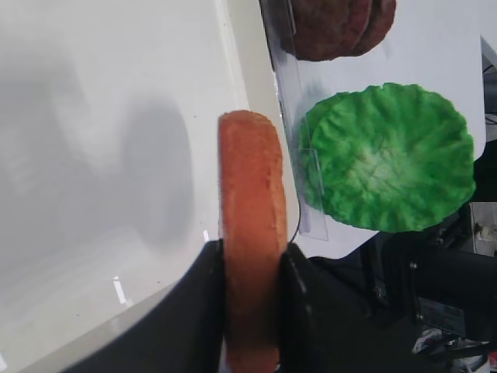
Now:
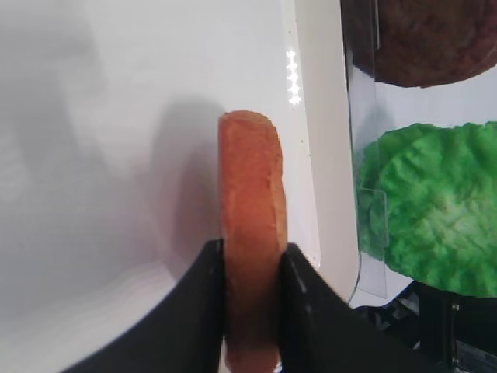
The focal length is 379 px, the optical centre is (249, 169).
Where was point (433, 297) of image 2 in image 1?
[393, 258]
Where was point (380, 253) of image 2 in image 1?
[318, 203]
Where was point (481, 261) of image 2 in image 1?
[399, 201]
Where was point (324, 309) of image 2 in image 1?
on the gripper
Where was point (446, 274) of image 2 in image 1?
[375, 216]
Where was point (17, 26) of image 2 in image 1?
[14, 21]
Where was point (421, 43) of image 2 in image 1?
[320, 25]
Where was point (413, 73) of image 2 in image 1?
[319, 48]
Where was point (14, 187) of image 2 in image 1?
[15, 132]
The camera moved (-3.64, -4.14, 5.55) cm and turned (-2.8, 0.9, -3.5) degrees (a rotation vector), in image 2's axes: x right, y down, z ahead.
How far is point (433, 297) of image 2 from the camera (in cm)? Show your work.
Same point in image 1: (393, 258)
Lens distortion: small
Corrected for the turn = (393, 258) rotated by (2.8, -0.9, 3.5) degrees = (380, 246)
Parallax in x = 380 - 433 = -53 px
Pixels from centre = 380 - 249 = 131 px
Depth = (focal length * move right - pixels from centre * move ahead) / parallax = (379 * (-3.64) - 131 * 5.55) / (-53) = (-1379.56 - 727.05) / (-53) = -2106.61 / (-53) = 39.7 cm
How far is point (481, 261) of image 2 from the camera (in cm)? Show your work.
Same point in image 1: (399, 201)
Lens distortion: small
Corrected for the turn = (399, 201) rotated by (2.8, -0.9, 3.5) degrees = (390, 191)
Parallax in x = 390 - 481 = -91 px
Pixels from centre = 390 - 249 = 141 px
Depth = (focal length * move right - pixels from centre * move ahead) / parallax = (379 * (-3.64) - 141 * 5.55) / (-91) = (-1379.56 - 782.55) / (-91) = -2162.11 / (-91) = 23.8 cm
